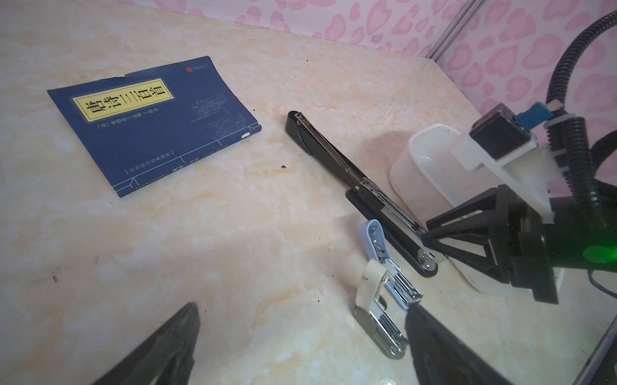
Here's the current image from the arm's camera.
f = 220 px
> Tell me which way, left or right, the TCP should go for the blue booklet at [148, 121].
left
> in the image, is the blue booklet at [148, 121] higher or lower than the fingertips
higher
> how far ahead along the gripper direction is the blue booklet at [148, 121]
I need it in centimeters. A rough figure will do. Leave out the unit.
20
